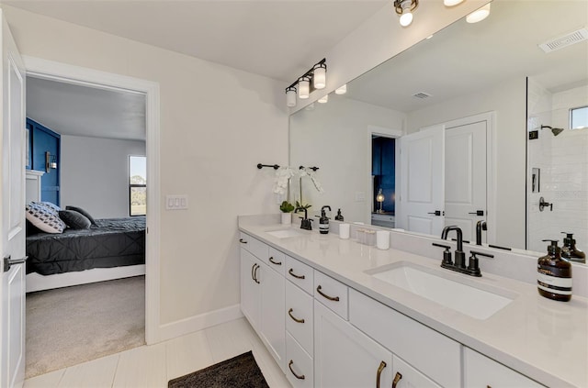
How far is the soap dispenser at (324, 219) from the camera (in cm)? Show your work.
Edges: (326, 205), (323, 234)
Physical size ≈ 24.1 cm
Size in the image = √((326 − 323)² + (234 − 205)²) = 29 px
Focal length ≈ 250 px
Depth = focal length × physical size ÷ size in the image = 250 × 24.1 ÷ 29 = 207.8 cm
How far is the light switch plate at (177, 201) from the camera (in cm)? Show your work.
Edges: (165, 202), (187, 202)
Physical size ≈ 18.8 cm
Size in the image = 187 − 165 = 22 px
Depth = focal length × physical size ÷ size in the image = 250 × 18.8 ÷ 22 = 213.6 cm
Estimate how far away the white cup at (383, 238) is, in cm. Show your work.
Edges: (382, 230), (382, 249)
Physical size ≈ 12.1 cm
Size in the image = 249 − 230 = 19 px
Depth = focal length × physical size ÷ size in the image = 250 × 12.1 ÷ 19 = 159.2 cm
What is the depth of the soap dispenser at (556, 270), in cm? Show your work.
Edges: (555, 240), (555, 300)
Physical size ≈ 20.1 cm
Size in the image = 300 − 240 = 60 px
Depth = focal length × physical size ÷ size in the image = 250 × 20.1 ÷ 60 = 83.8 cm
